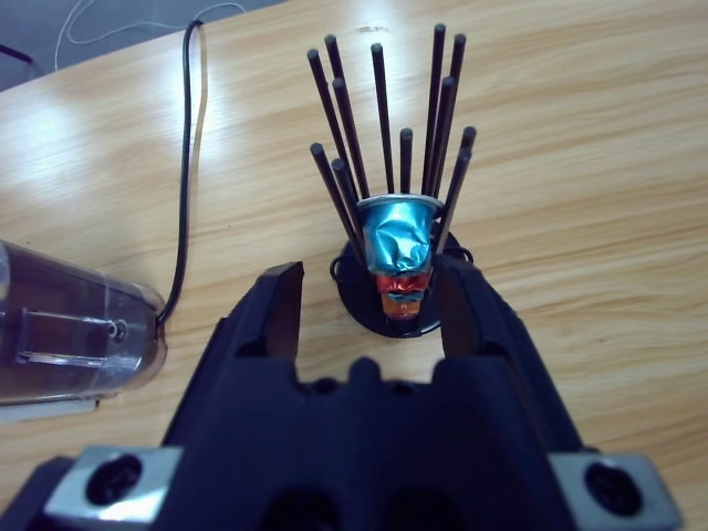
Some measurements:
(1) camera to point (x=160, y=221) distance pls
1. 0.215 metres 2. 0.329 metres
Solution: 2. 0.329 metres
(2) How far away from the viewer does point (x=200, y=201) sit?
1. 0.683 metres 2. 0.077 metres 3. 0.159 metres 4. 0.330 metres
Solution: 4. 0.330 metres
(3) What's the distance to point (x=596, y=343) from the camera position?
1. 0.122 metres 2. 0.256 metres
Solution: 2. 0.256 metres
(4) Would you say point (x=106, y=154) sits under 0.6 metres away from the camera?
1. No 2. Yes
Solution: 2. Yes
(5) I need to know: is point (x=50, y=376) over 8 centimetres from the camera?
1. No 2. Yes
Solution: 2. Yes
